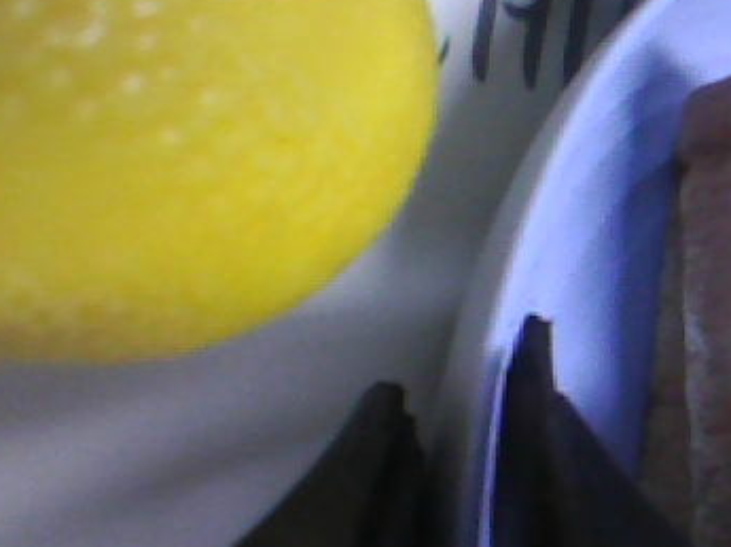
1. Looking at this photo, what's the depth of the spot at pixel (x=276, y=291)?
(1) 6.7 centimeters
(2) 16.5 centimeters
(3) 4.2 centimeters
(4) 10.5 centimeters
(4)
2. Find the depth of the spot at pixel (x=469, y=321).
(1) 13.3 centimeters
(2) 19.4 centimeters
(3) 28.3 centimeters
(1)
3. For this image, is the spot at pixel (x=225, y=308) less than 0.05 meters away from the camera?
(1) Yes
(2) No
(2)
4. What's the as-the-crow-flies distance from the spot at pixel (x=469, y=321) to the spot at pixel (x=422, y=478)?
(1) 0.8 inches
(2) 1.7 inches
(1)
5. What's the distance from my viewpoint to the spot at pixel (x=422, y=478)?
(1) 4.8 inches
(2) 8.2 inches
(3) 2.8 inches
(1)
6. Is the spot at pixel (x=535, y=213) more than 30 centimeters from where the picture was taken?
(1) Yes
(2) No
(2)
